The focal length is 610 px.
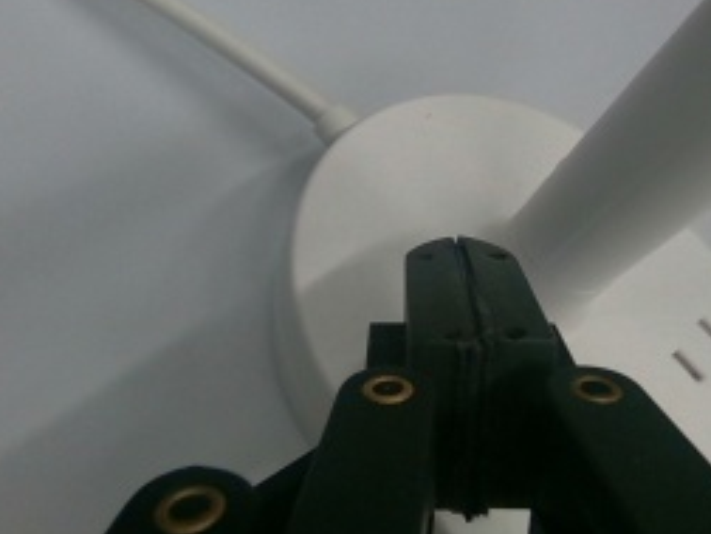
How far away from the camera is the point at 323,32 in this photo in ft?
0.624

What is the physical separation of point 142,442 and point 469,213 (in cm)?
8.0

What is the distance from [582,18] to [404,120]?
0.143 metres

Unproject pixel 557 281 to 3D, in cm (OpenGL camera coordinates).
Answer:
(3.2, -0.2, -9.5)

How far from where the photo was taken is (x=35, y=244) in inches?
5.29

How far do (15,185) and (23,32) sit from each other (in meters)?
0.047

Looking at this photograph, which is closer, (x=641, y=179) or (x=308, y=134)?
(x=641, y=179)

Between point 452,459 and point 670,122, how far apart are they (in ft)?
0.172

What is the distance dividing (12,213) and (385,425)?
0.356 ft

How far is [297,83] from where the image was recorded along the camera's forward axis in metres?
0.153

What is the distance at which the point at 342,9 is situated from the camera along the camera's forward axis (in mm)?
198

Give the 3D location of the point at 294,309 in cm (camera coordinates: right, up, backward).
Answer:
(-1.1, -0.8, -11.1)

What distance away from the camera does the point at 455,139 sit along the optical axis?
0.140 metres

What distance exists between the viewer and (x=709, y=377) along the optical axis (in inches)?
5.05

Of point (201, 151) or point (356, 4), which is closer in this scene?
point (201, 151)

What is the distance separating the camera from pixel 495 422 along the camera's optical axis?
0.076 meters

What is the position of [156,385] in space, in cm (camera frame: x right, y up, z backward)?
(-4.0, -2.4, -12.7)

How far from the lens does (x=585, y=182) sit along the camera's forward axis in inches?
3.23

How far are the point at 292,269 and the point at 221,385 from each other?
0.034 metres

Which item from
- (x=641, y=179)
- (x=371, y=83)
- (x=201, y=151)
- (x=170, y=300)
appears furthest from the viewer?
(x=371, y=83)

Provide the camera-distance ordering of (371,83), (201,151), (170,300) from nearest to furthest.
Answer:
(170,300)
(201,151)
(371,83)

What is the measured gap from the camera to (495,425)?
77 millimetres

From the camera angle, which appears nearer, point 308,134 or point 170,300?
point 170,300
